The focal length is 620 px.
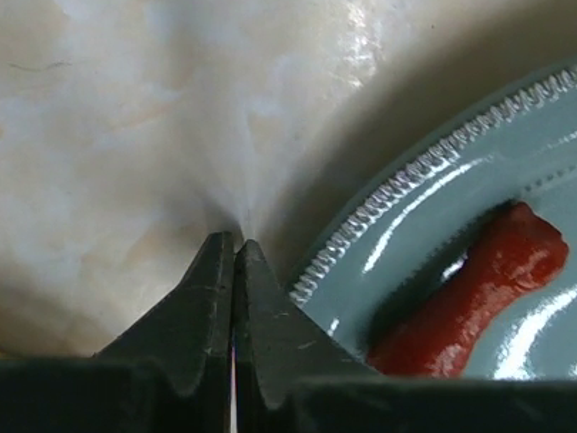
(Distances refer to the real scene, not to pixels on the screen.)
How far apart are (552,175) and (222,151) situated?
0.077 metres

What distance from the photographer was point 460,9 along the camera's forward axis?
136 millimetres

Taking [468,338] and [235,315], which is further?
[468,338]

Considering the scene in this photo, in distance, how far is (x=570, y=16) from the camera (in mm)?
145

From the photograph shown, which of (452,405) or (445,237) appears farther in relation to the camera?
(445,237)

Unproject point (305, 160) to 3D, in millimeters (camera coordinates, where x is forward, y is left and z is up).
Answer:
(145, -4, 13)

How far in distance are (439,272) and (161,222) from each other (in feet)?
0.225

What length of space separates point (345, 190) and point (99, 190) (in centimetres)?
5.9

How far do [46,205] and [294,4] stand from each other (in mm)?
69

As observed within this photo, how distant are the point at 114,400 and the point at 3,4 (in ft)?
0.334

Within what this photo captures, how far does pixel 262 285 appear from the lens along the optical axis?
0.111m

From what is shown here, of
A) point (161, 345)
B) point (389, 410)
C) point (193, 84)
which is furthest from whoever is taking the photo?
point (193, 84)

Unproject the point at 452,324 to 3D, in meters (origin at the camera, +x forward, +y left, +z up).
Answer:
(0.148, -0.037, -0.025)

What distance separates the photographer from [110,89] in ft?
0.405

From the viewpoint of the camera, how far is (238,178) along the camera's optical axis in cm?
14.3

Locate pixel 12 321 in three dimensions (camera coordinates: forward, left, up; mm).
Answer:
(147, 68, -26)

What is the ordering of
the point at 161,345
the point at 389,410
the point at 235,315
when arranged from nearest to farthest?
1. the point at 389,410
2. the point at 161,345
3. the point at 235,315

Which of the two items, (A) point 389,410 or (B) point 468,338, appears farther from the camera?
(B) point 468,338

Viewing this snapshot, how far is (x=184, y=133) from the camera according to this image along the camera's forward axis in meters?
0.133

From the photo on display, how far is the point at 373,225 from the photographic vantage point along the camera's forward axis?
0.457ft

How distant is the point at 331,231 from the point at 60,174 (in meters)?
0.061

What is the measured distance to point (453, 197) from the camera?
142mm

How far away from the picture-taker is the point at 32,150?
12.6 centimetres
